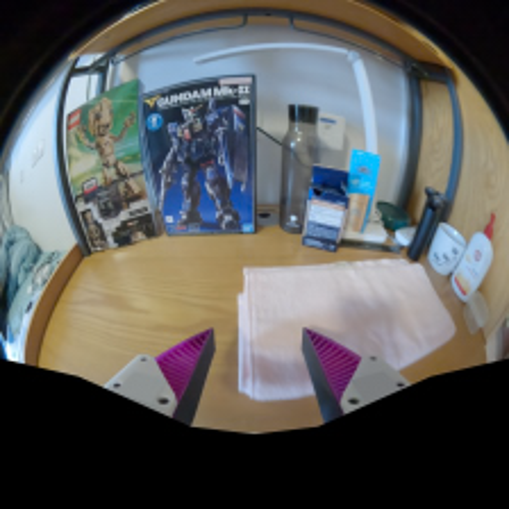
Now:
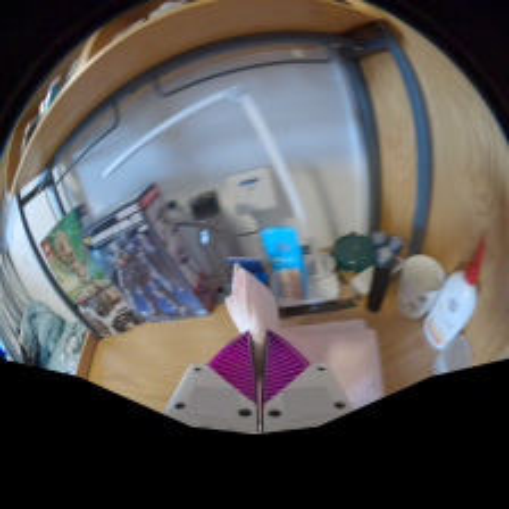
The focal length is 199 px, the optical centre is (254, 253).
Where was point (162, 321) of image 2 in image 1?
[187, 235]
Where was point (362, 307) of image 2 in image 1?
[404, 256]
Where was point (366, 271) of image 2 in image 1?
[403, 229]
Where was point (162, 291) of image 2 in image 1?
[216, 186]
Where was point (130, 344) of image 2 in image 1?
[134, 258]
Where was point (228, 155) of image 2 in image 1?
[309, 97]
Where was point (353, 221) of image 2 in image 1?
[387, 193]
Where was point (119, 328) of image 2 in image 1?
[122, 238]
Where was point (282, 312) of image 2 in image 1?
[341, 242]
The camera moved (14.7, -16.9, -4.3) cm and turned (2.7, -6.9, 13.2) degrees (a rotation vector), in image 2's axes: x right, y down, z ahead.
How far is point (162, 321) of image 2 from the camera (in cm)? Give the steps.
In image 1: (187, 235)
Lens distortion: too large to triangulate
Estimated depth ≈ 46.0 cm
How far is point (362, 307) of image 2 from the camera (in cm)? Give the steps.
In image 1: (404, 256)
Lens distortion: too large to triangulate
Estimated depth ≈ 35.0 cm
